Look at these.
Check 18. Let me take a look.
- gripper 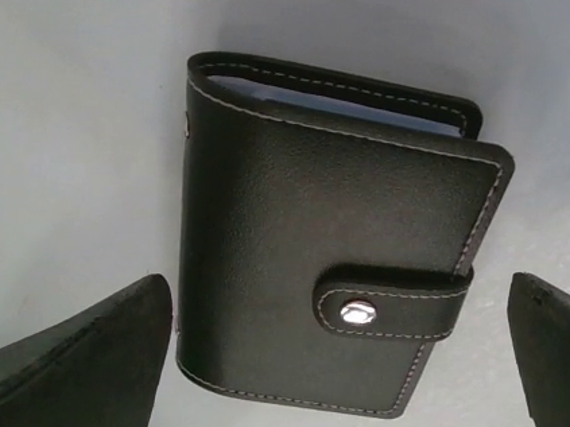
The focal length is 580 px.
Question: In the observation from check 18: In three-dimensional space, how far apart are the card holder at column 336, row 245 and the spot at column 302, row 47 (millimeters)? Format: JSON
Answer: {"answer_mm": 49}

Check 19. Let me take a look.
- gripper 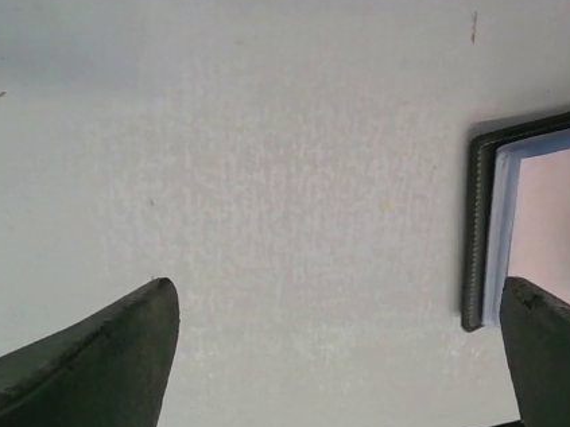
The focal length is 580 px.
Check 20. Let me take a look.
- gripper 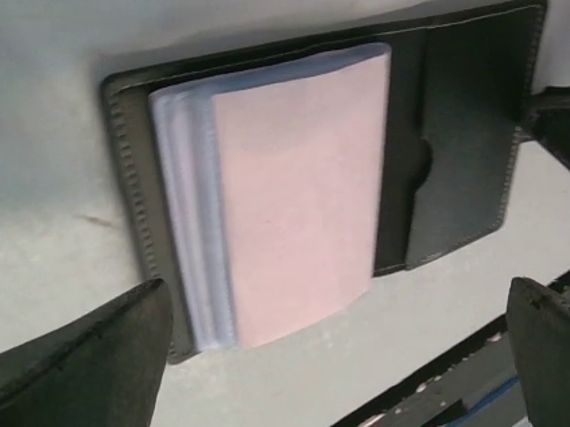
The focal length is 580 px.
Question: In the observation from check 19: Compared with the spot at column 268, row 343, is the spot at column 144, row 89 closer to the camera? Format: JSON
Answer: {"answer": true}

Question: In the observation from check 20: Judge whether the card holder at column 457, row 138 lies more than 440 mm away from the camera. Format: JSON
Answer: {"answer": false}

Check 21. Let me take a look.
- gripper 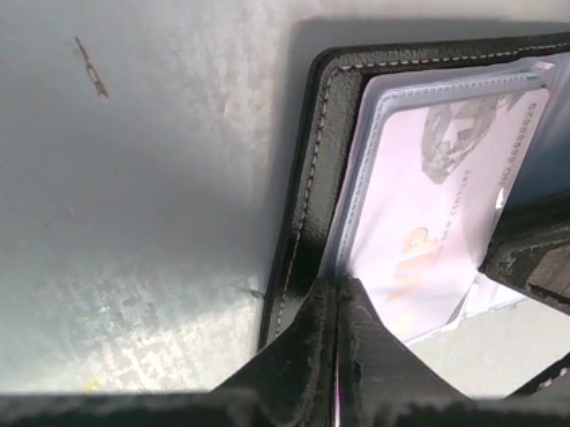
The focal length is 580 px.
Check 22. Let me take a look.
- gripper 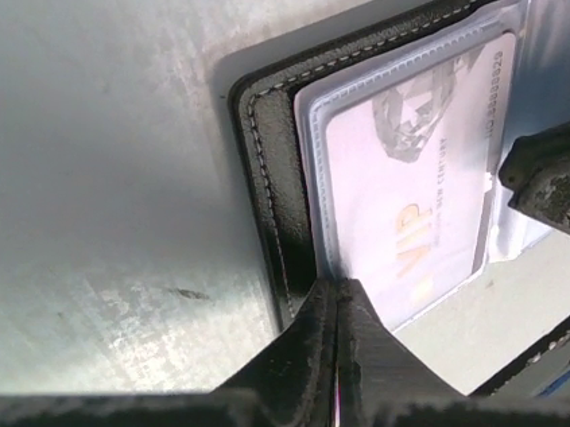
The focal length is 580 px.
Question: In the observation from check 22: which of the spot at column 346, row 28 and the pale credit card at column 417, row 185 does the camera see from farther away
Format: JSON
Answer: {"answer": "pale credit card at column 417, row 185"}

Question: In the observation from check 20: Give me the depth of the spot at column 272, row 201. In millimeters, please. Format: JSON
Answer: {"answer_mm": 181}

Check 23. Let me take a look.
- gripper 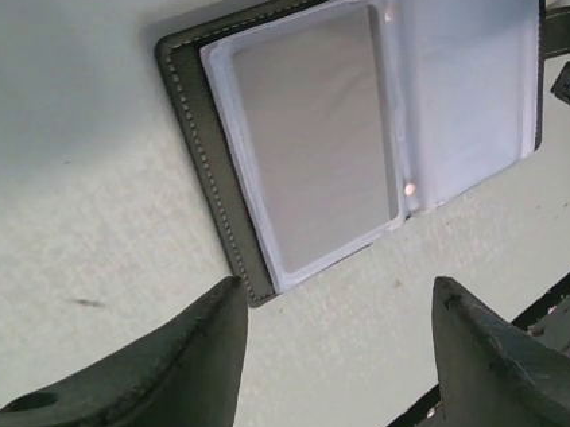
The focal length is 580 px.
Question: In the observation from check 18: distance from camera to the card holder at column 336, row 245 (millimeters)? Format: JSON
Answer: {"answer_mm": 146}

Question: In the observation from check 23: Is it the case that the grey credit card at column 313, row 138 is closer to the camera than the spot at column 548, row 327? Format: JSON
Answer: {"answer": true}

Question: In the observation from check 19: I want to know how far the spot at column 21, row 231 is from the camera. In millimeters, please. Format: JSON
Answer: {"answer_mm": 203}

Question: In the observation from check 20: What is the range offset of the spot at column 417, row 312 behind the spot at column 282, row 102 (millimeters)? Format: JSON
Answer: {"answer_mm": 109}

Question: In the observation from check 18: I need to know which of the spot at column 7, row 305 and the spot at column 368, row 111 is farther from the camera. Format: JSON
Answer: {"answer": "spot at column 7, row 305"}

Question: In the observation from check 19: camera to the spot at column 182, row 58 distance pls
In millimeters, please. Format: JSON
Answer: {"answer_mm": 183}

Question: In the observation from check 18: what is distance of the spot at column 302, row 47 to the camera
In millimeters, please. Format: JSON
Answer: {"answer_mm": 141}

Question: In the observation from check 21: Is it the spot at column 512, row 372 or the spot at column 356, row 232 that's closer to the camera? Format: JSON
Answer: {"answer": "spot at column 356, row 232"}

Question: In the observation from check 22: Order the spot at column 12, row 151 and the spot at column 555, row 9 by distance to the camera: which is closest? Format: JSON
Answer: {"answer": "spot at column 12, row 151"}

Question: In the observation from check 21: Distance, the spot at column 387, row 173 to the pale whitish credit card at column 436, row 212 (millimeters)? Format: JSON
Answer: {"answer_mm": 26}

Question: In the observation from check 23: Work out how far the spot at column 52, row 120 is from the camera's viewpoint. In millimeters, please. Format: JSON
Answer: {"answer_mm": 164}

